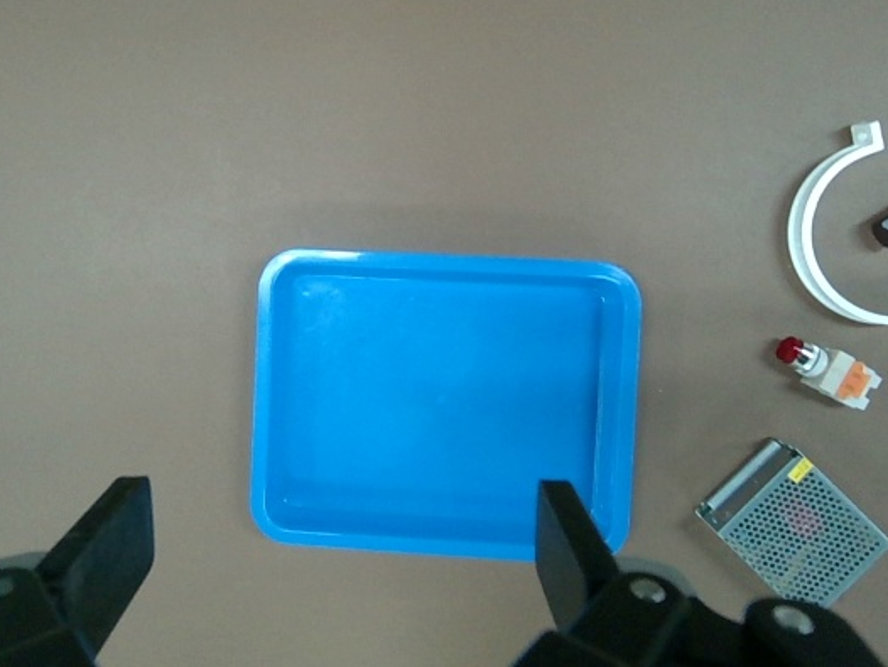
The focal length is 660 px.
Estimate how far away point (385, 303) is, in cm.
60.3
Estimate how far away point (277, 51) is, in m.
0.61
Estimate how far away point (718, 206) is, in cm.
59.0
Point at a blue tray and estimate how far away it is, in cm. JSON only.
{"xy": [431, 387], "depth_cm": 60.0}
